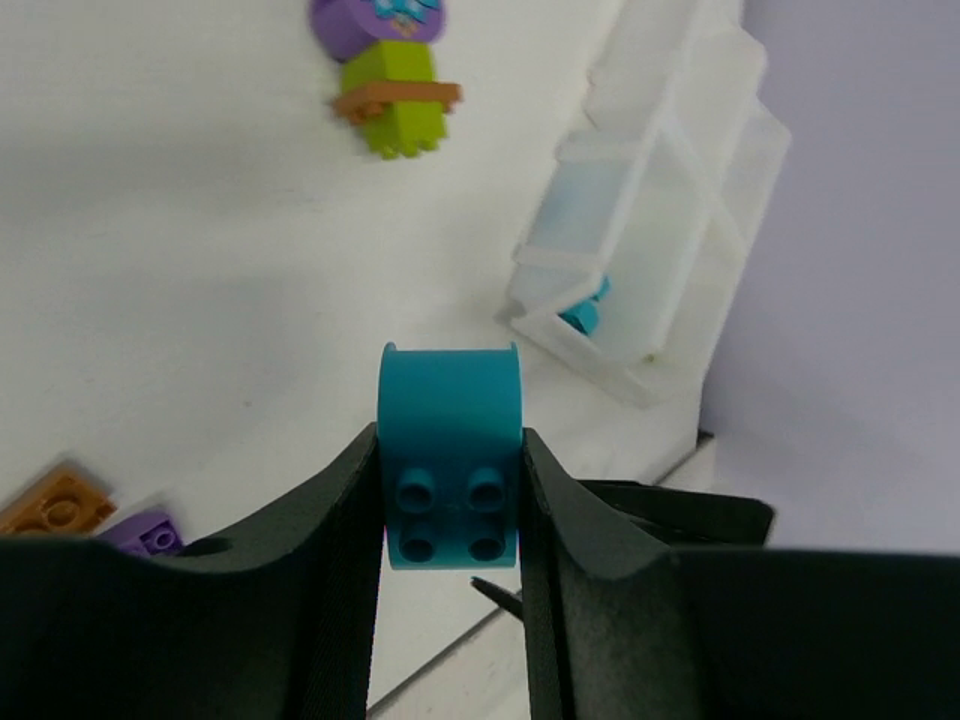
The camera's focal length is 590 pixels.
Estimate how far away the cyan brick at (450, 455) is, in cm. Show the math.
Real span ≈ 4.9 cm
Edge pixels: (450, 351), (450, 569)
Apparent span = 569 − 351 = 218 px
Depth = focal length × real span ÷ apparent span = 590 × 4.9 ÷ 218 = 13.3 cm
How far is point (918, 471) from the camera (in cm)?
66.8
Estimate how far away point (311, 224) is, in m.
0.323
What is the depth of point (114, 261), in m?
0.260
